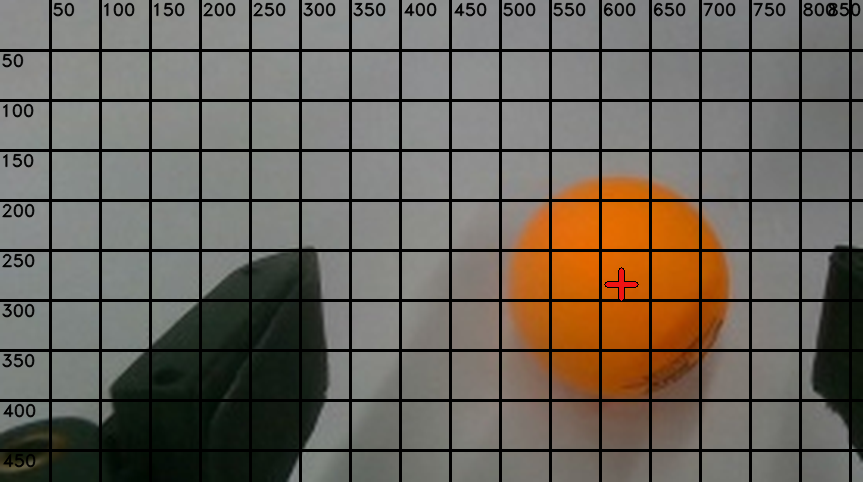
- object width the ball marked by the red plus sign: 1.5in
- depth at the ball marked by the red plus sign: 4.3in
